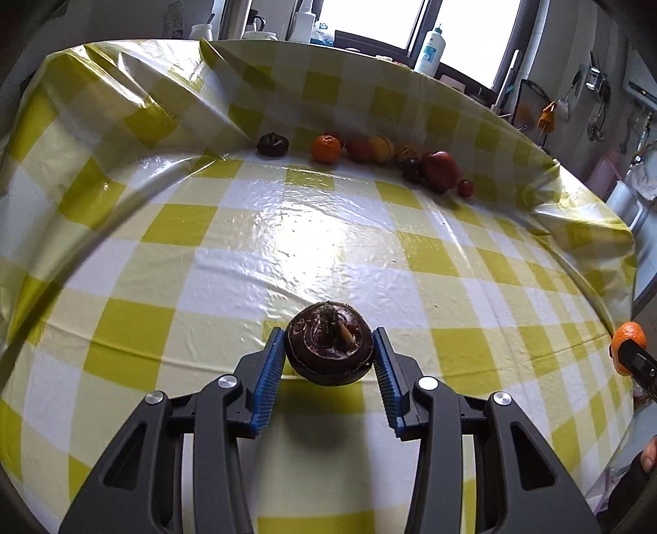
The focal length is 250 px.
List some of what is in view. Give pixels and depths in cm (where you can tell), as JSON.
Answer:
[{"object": "big red pomegranate", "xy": [442, 169], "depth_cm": 31.8}, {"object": "dark brown water chestnut", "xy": [329, 348]}, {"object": "small red fruit", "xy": [466, 187], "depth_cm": 36.5}, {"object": "tangerine", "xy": [326, 148], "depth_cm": 30.3}, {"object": "yellow-checked tablecloth", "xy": [311, 242], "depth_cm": 20.3}]

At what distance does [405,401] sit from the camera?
7.0 cm

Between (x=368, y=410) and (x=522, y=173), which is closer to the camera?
(x=368, y=410)

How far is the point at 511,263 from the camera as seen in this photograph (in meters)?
0.269

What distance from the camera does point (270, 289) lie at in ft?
0.534

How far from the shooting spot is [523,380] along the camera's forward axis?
151 mm

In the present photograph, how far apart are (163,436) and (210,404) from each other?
0.019 m

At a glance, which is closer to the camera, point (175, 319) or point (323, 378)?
point (323, 378)

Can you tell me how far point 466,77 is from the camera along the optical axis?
745mm

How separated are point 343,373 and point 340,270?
0.100m

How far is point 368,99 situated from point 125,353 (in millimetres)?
441

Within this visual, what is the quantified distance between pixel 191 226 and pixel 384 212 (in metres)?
0.193

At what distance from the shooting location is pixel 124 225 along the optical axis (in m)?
0.168

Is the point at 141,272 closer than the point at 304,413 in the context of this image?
No

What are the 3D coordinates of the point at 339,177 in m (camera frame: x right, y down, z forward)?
(0.013, -0.119, 0.301)

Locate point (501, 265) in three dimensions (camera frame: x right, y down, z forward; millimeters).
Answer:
(210, -9, 258)

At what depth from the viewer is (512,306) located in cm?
21.1

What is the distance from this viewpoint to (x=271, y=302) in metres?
0.156
